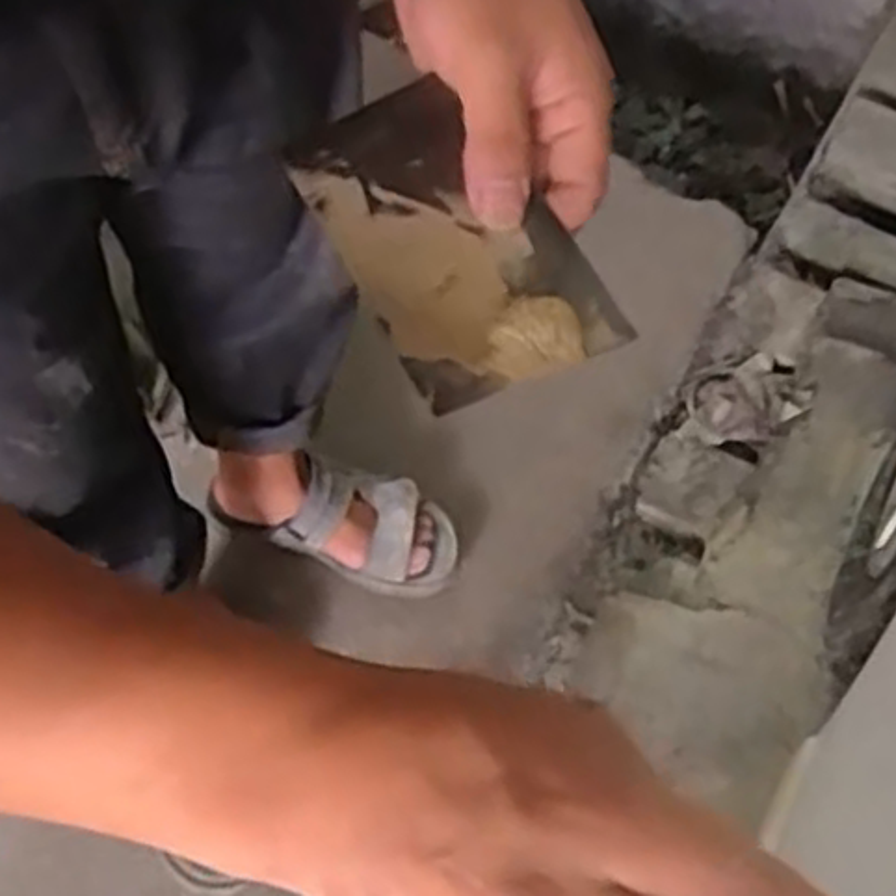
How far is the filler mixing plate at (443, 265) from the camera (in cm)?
41.6
